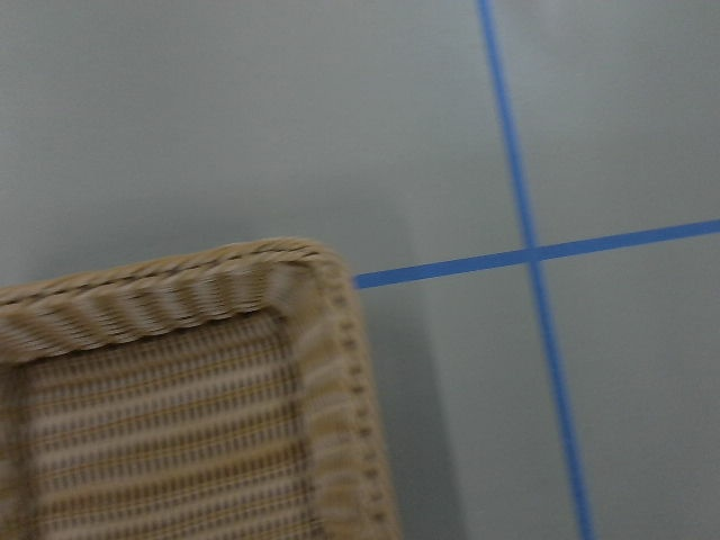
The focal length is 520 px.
[request] Report the depth value at pixel x=216, y=356. Measure in centimeters.
[reply] 33.1 cm
[request] How far from the camera would you say pixel x=237, y=317 is, in centimeters?
[reply] 33.8 cm
[request] depth from camera for pixel x=145, y=141
Measure in centimeters.
[reply] 36.4 cm
[request] If I'm looking through this camera, how far away is pixel x=16, y=365, in centimeters?
[reply] 31.5 cm
